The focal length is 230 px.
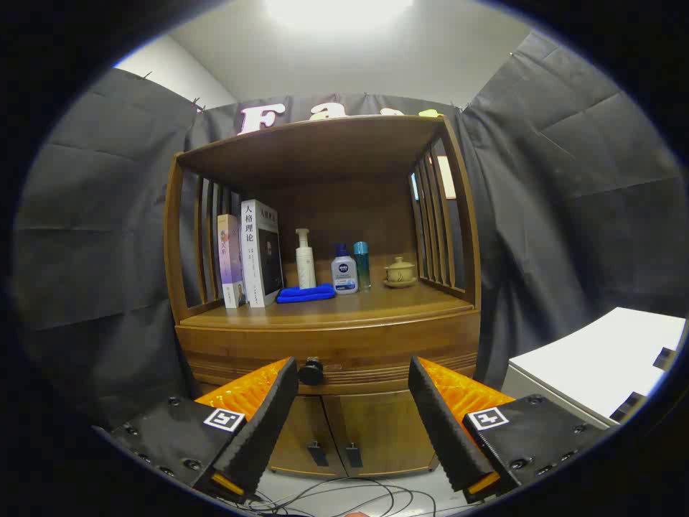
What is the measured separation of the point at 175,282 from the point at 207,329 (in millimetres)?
125

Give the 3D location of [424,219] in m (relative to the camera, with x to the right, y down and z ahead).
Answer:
(0.201, -0.115, 0.563)

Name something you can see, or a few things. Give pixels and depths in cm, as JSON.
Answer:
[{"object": "closed drawer", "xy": [330, 348], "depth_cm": 32.5}]

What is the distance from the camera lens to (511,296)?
858mm

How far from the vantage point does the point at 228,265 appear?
47.9 cm

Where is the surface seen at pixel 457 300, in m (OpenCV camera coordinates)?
(0.197, 0.083, 0.371)

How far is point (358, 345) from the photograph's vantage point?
32.3 cm

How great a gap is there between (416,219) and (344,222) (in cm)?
21.4

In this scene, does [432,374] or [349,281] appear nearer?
[432,374]

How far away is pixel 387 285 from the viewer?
623 millimetres

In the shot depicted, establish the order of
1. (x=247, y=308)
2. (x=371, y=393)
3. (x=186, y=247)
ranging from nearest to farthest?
(x=371, y=393)
(x=247, y=308)
(x=186, y=247)

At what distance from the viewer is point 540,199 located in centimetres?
76.0

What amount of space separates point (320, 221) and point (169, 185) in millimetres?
446

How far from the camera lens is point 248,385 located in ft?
0.320

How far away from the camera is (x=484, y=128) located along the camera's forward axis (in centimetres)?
112.1

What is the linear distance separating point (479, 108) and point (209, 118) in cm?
188.8

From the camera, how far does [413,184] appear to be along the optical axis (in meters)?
0.644

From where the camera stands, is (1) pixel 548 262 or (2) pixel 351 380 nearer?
(2) pixel 351 380
